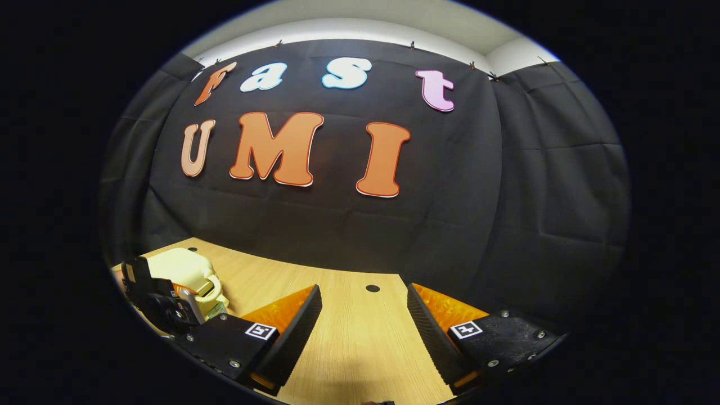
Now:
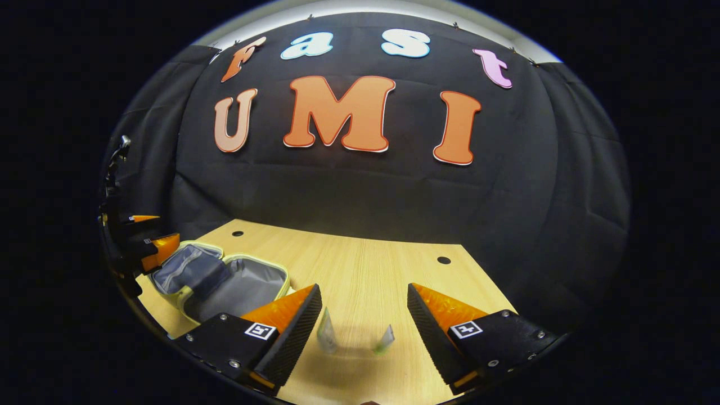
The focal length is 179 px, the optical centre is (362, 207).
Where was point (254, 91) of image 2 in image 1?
[213, 122]
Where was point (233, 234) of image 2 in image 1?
[189, 249]
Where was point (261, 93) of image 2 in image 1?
[218, 124]
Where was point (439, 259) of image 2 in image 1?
[367, 287]
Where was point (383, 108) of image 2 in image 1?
[310, 144]
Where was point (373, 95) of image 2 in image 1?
[303, 132]
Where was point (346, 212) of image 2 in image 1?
[279, 239]
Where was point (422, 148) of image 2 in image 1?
[347, 181]
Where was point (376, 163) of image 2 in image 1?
[303, 196]
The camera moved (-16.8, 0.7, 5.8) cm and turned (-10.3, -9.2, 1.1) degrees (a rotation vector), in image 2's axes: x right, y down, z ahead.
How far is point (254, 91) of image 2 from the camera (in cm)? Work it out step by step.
Same point in image 1: (213, 122)
Lens distortion: too large to triangulate
Estimated depth ≈ 49.0 cm
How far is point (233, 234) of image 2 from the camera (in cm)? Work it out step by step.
Same point in image 1: (189, 249)
Lens distortion: too large to triangulate
Estimated depth ≈ 63.2 cm
